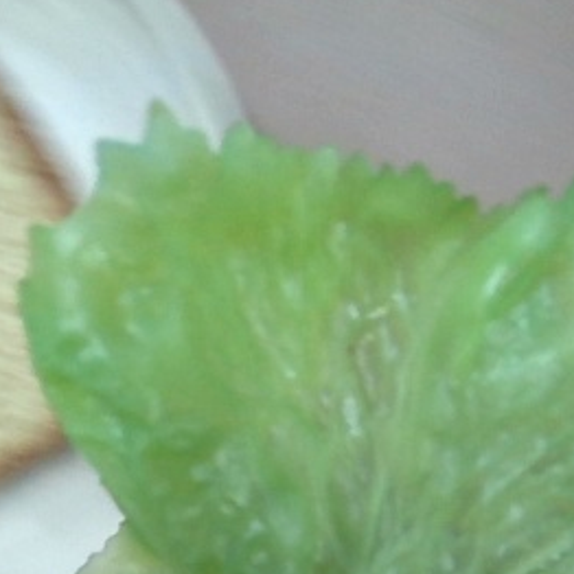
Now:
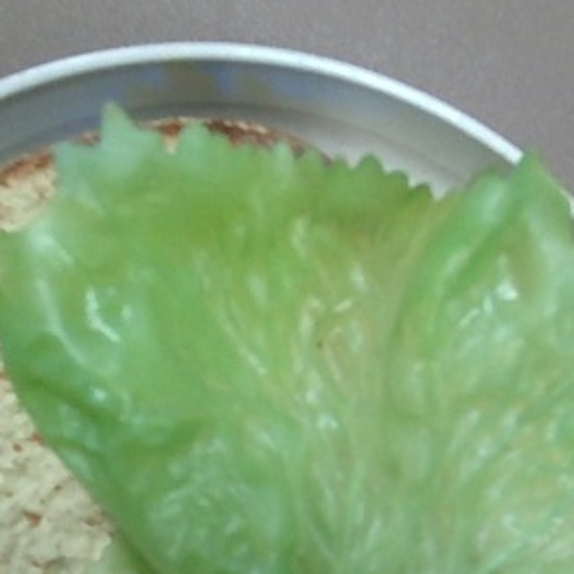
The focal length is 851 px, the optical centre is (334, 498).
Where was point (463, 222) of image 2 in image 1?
moved
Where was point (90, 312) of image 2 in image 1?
moved
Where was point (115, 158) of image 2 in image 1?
moved
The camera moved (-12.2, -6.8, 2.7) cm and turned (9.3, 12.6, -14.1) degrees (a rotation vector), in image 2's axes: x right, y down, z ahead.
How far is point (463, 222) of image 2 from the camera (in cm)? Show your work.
In image 1: it moved, so can't triangulate
Depth by eye: about 10.5 cm
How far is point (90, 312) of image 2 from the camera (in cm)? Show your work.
In image 1: it moved, so can't triangulate
Depth by eye: about 11.1 cm
